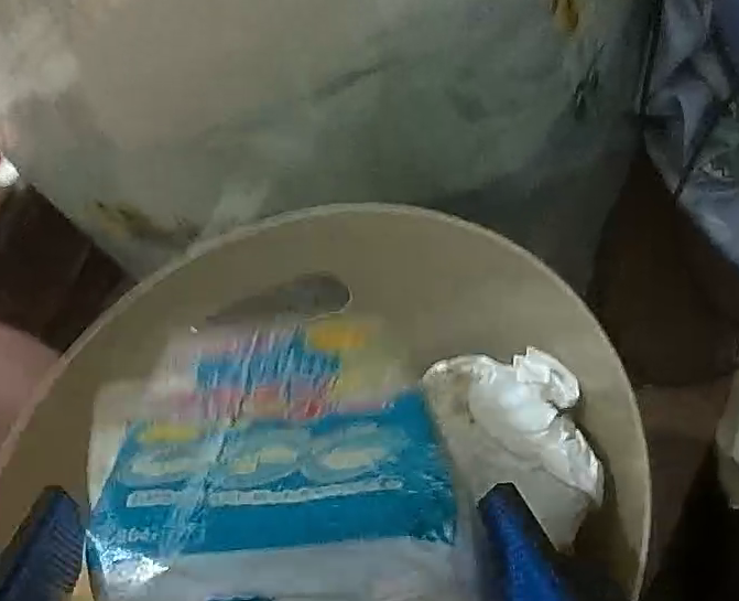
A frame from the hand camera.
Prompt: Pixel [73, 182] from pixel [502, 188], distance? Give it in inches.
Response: 10.6 inches or so.

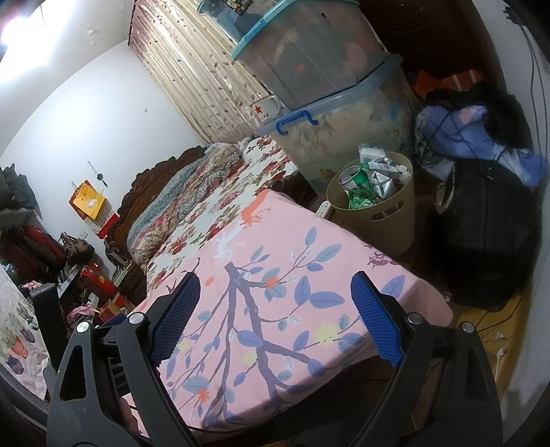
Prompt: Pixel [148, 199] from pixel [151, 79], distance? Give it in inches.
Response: 66.2 inches or so.

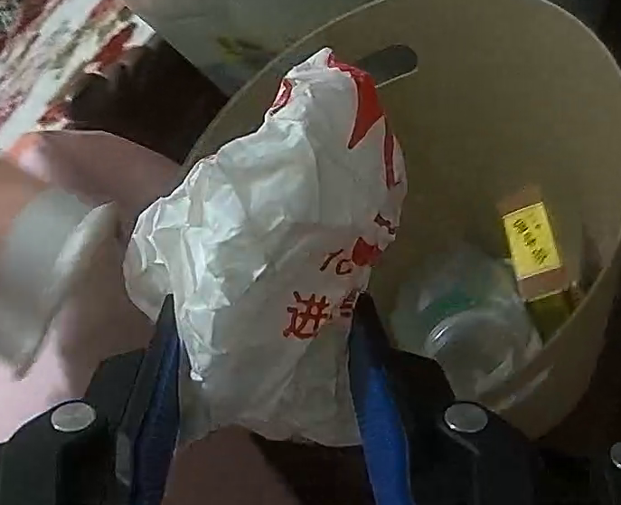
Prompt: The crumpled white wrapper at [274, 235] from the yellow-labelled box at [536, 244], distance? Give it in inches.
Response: 7.1 inches or so.

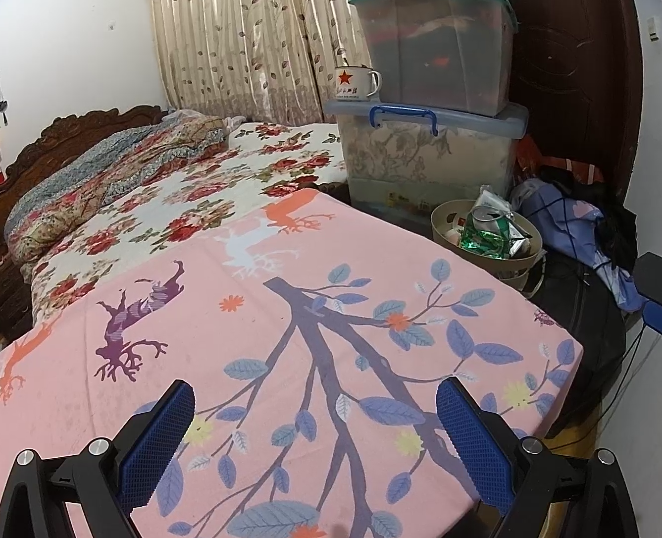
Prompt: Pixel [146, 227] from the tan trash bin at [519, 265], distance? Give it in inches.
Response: 38.7 inches or so.

